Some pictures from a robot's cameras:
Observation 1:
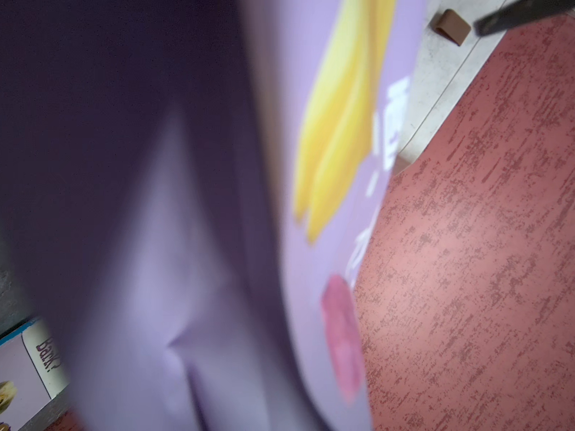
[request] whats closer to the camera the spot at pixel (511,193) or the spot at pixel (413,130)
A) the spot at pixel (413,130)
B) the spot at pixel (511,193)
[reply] A
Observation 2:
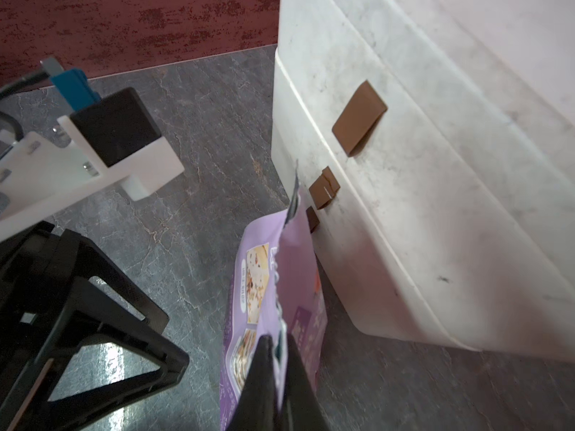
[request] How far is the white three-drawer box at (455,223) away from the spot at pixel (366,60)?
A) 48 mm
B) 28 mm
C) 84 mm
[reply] C
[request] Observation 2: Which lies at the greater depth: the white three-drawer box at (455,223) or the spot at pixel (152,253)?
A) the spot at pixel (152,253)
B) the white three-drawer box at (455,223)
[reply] A
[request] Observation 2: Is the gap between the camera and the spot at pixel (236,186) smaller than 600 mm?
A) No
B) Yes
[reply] B
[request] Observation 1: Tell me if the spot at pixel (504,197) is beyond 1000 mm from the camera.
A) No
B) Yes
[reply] A
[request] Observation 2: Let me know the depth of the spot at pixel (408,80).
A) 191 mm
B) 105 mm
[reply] B
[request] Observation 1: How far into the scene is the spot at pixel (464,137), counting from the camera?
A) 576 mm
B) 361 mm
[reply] A
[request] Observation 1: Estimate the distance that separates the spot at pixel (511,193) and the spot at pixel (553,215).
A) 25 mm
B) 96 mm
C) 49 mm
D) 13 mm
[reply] B
